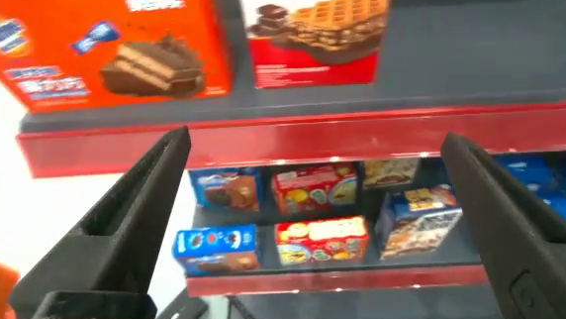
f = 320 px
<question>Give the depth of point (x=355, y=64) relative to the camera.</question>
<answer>245 millimetres</answer>
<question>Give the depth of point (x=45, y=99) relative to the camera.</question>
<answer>265 millimetres</answer>
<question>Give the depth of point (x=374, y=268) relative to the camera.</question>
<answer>555 millimetres</answer>
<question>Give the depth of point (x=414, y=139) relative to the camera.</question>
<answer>256 millimetres</answer>
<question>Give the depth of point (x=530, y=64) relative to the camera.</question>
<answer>258 millimetres</answer>
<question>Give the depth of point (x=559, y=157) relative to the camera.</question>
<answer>538 millimetres</answer>
